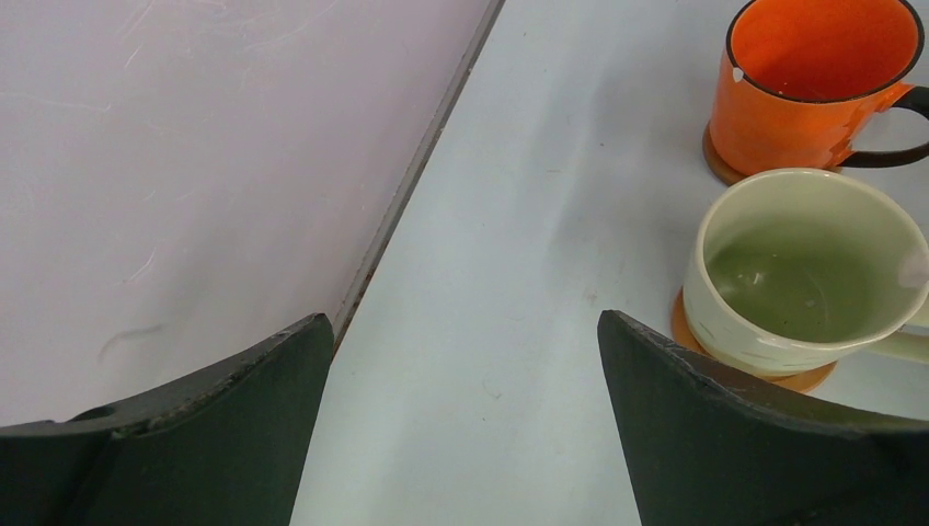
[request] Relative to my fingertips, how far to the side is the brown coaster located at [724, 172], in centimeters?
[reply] 17.8 cm right
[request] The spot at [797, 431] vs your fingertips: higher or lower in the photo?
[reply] lower
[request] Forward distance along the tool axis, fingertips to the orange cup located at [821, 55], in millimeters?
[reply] 200 mm
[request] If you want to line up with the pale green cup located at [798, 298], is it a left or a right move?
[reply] right
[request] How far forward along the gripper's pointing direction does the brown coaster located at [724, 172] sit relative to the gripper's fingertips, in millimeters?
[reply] 173 mm
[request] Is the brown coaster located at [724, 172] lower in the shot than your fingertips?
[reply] no
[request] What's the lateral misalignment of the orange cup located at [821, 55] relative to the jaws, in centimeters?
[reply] 21.9 cm right
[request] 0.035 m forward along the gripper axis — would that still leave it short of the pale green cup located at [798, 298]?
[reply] yes
